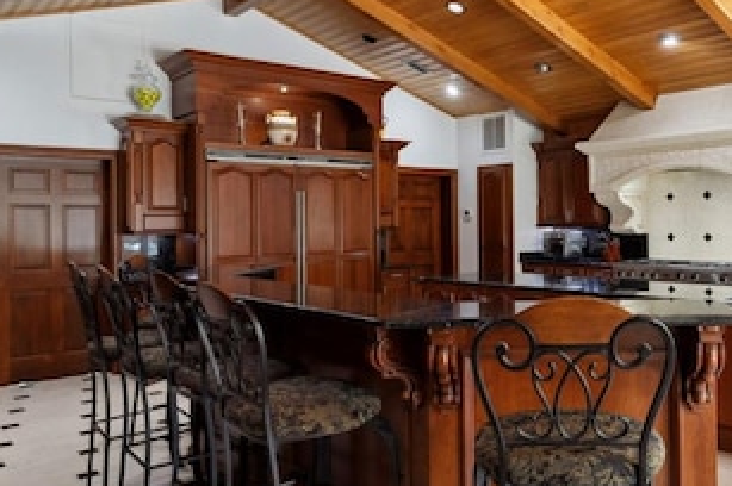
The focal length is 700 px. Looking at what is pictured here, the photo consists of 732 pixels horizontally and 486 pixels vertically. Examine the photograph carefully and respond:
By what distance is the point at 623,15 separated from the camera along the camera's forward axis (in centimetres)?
567

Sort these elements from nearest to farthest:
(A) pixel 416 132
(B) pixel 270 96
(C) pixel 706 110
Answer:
(C) pixel 706 110, (B) pixel 270 96, (A) pixel 416 132

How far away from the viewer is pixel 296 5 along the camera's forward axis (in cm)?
754

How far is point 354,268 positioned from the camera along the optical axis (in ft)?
26.1

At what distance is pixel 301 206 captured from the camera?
25.0 ft

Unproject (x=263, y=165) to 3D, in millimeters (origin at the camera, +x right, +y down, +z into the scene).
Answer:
(-953, -788, 7387)

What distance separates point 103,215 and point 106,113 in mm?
945

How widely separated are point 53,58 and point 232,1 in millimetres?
1689

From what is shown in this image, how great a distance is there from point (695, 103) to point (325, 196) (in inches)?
156

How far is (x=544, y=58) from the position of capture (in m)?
6.92

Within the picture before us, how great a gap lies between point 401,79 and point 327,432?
6.92m

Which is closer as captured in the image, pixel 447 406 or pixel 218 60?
pixel 447 406

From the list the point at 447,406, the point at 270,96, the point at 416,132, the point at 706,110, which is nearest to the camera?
the point at 447,406

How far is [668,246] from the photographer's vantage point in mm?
7334

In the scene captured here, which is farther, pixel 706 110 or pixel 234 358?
pixel 706 110

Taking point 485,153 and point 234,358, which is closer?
point 234,358

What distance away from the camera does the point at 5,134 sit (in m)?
6.72

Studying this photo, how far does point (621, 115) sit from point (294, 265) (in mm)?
3782

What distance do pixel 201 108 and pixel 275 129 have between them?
788 millimetres

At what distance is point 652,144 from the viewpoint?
6742 mm

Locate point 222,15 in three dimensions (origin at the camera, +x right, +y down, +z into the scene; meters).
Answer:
(-1.39, -2.35, 7.63)

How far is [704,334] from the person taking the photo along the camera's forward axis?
2.15 meters

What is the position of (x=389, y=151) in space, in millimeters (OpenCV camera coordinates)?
(333, -1101, 8451)
